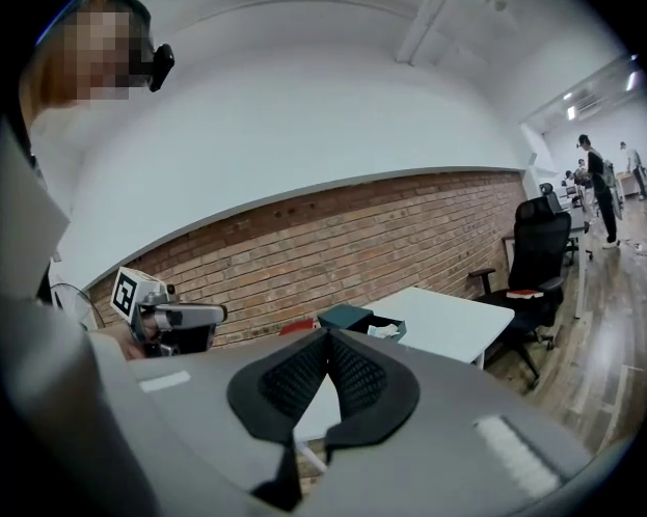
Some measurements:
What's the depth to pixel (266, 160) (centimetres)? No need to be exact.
Around 69 cm.

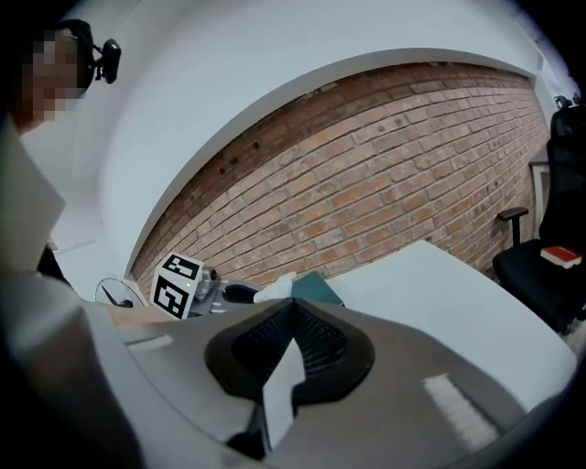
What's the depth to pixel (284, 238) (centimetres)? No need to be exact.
Around 57 cm.

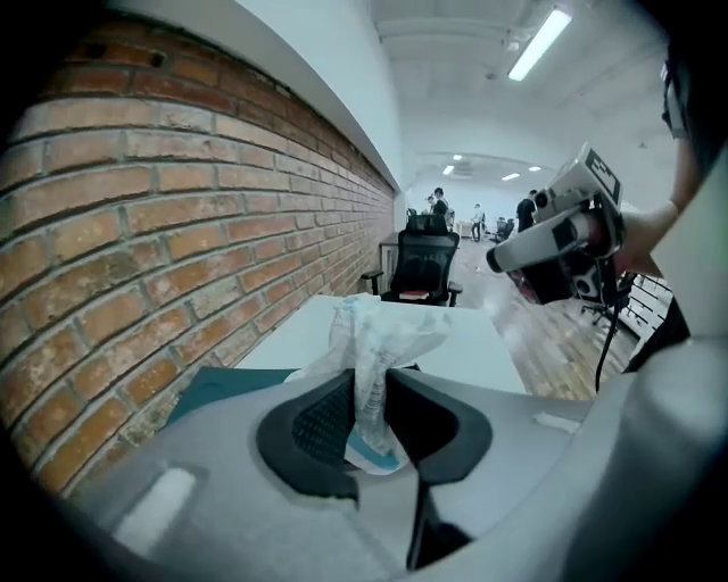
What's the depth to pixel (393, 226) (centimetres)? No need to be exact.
Around 269 cm.

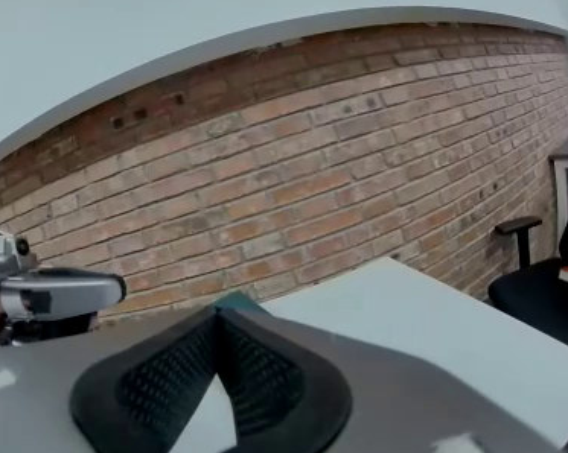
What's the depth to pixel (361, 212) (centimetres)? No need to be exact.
Around 69 cm.

